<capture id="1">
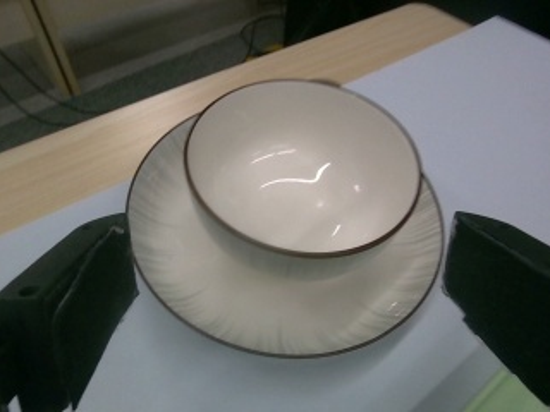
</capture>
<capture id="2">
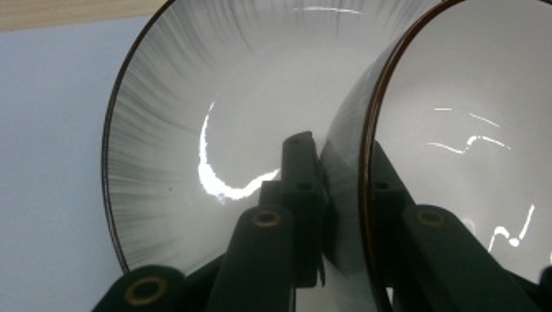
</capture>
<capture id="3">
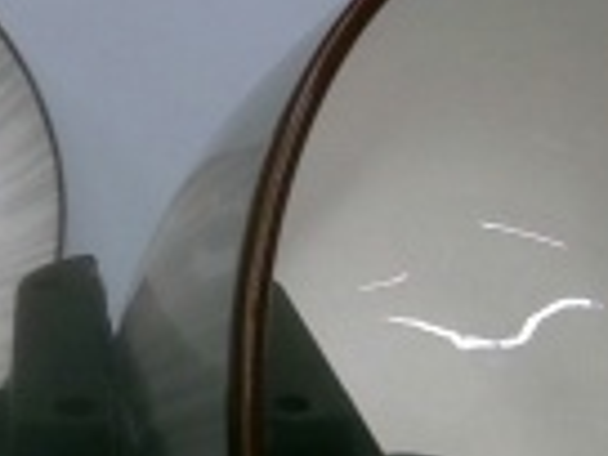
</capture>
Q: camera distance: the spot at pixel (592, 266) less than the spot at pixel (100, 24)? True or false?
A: True.
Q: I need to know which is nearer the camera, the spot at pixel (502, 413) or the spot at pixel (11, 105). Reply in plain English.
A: Comparing the spot at pixel (502, 413) and the spot at pixel (11, 105), the smaller distance from the camera belongs to the spot at pixel (502, 413).
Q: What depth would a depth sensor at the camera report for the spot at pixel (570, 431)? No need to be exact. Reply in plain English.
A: The spot at pixel (570, 431) appears at a camera distance of 0.14 m.
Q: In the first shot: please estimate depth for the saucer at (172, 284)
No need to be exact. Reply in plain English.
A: Relative to the camera, the saucer at (172, 284) sits at a depth of 0.19 m.
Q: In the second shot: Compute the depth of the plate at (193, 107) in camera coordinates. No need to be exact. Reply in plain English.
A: The plate at (193, 107) appears at a camera distance of 0.13 m.
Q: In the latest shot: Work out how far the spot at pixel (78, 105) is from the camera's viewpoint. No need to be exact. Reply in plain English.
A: The spot at pixel (78, 105) sits 0.28 m from the camera.
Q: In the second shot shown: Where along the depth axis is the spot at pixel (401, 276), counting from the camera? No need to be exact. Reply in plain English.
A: Looking through the camera, the spot at pixel (401, 276) is about 0.06 m away.
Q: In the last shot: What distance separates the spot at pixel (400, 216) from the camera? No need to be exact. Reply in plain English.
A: The spot at pixel (400, 216) lies at roughly 0.13 m from the camera.
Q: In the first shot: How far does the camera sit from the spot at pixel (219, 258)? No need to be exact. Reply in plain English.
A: The camera is separated from the spot at pixel (219, 258) by 0.22 m.
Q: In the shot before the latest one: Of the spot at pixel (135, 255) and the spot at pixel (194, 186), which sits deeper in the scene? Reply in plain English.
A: Given the spot at pixel (135, 255) and the spot at pixel (194, 186), the farther one from the lens is the spot at pixel (194, 186).
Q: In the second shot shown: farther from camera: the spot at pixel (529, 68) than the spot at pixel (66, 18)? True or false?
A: False.
